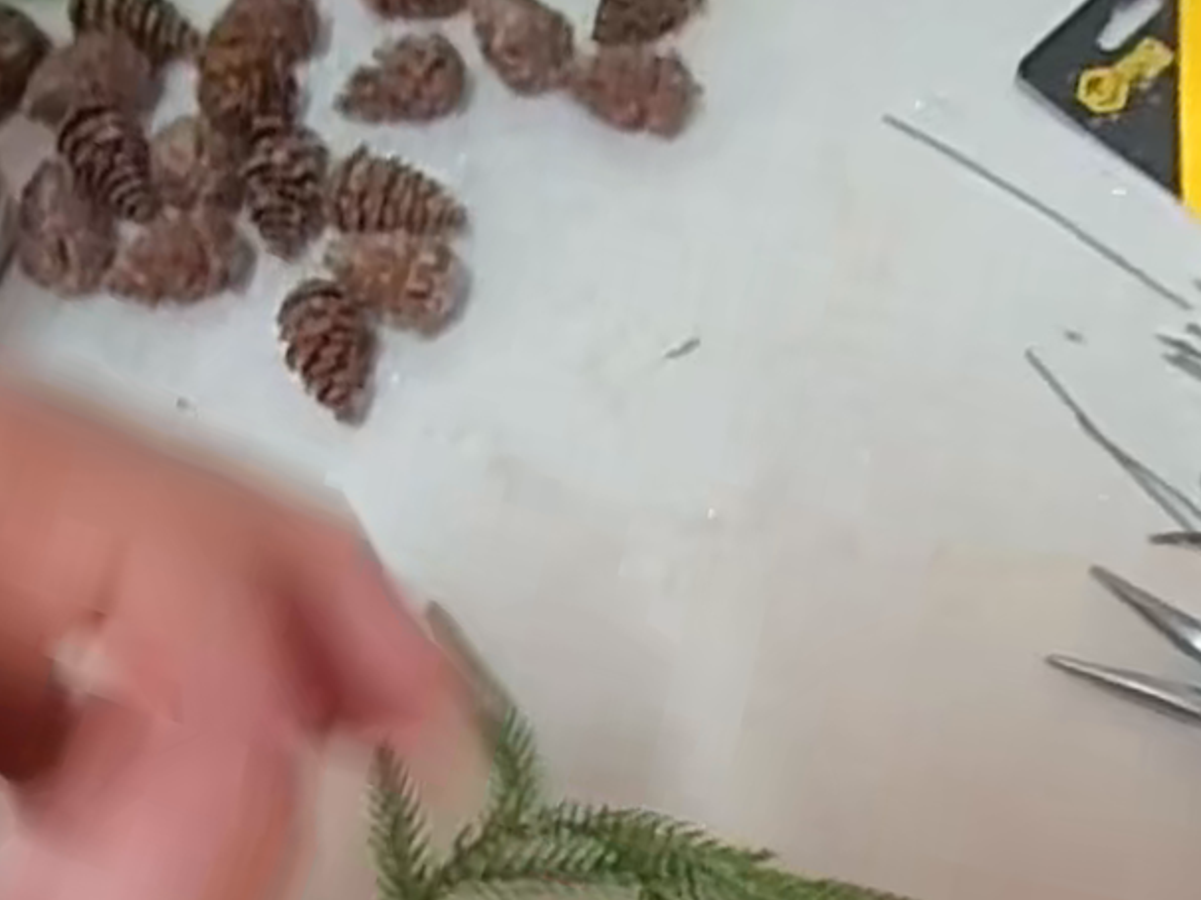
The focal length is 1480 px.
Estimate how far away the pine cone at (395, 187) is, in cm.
38.9
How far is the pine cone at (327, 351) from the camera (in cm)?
37.2
